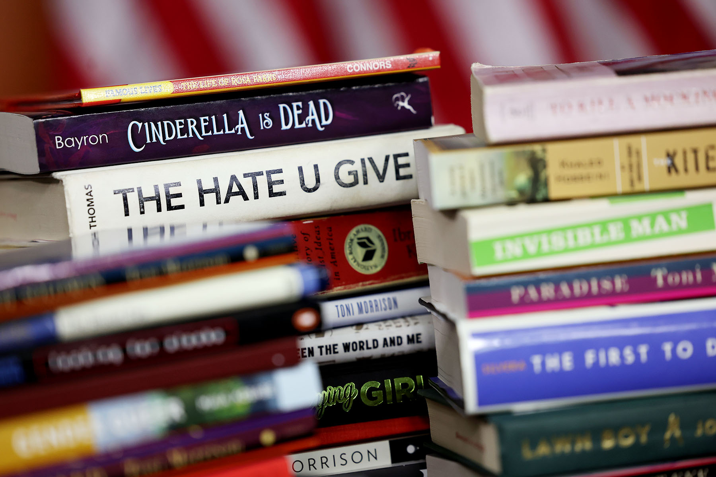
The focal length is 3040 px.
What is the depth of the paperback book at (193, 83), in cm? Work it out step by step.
Opposite edges: (0, 108), (438, 58)
Real span ≈ 19.6 cm
Span in the image = sqrt((438 - 0)^2 + (108 - 58)^2) = 441 px
Distance = focal length * real span / span in the image = 3040 * 19.6 / 441 = 135.1 cm
